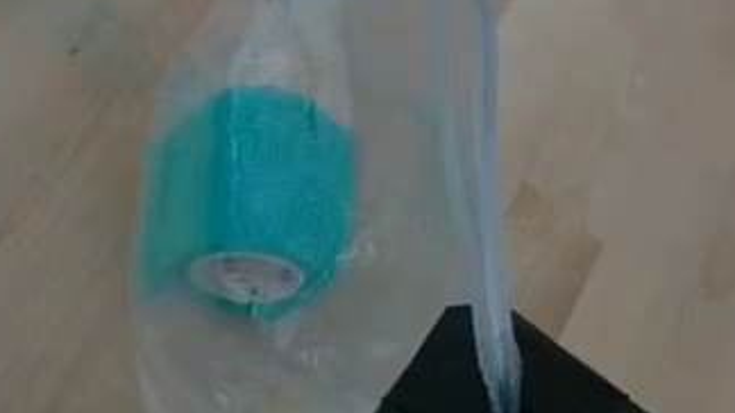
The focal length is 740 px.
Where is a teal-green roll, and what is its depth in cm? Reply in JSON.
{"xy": [250, 207], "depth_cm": 19.4}
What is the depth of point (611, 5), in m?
0.328
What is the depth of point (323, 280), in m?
0.226
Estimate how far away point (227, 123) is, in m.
0.201
